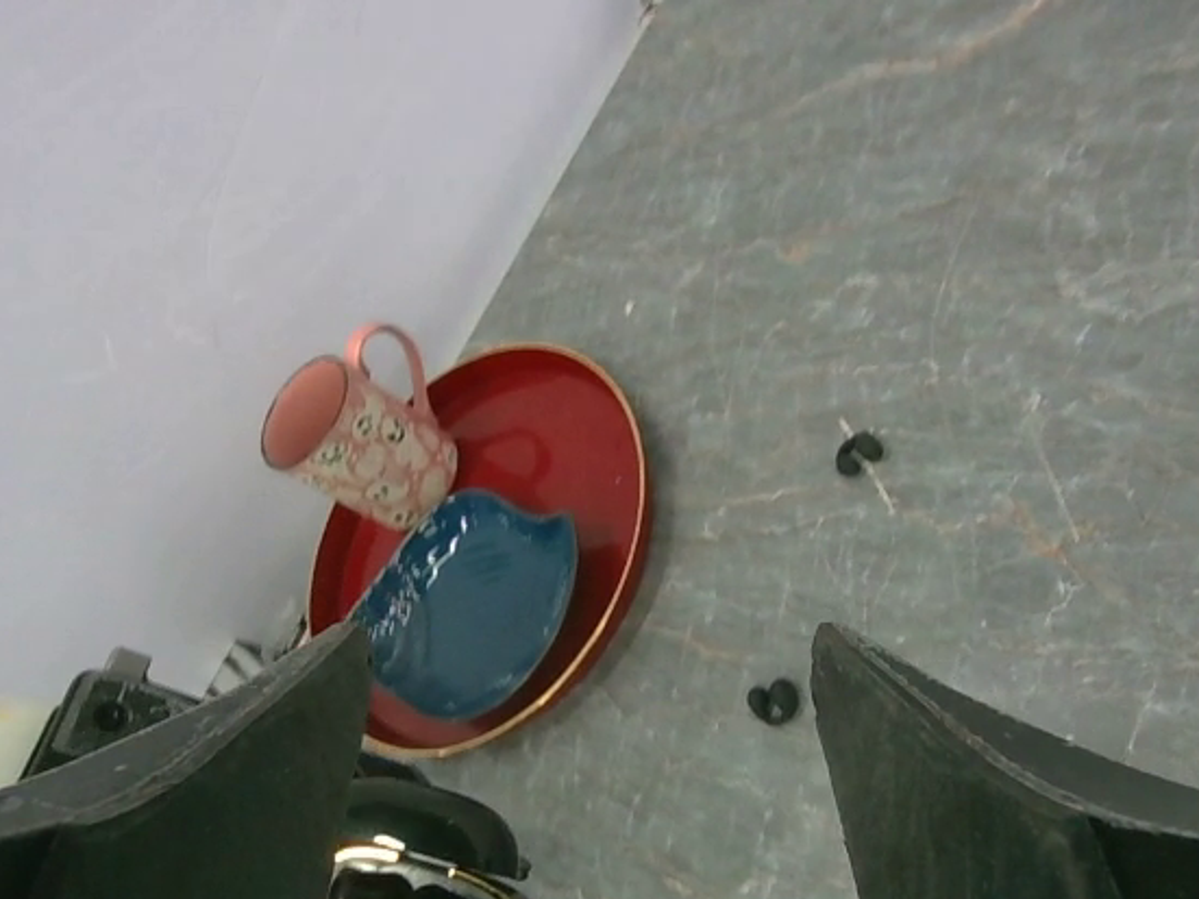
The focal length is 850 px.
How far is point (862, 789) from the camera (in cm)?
12.0
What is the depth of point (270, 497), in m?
0.716
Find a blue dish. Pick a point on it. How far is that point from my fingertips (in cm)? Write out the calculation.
Where the fingertips would meet: at (589, 643), depth ≈ 14.9 cm
Blue dish: at (462, 614), depth ≈ 57.4 cm
Ahead = object depth - fingertip depth = 57.4 - 14.9 = 42.5 cm
Right of the fingertips ≈ -9.1 cm
Down from the fingertips ≈ 4.0 cm
Straight-line distance = √(ahead² + right² + down²) = √(42.5² + (-9.1)² + 4.0²) = 43.6 cm
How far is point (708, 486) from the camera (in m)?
0.523
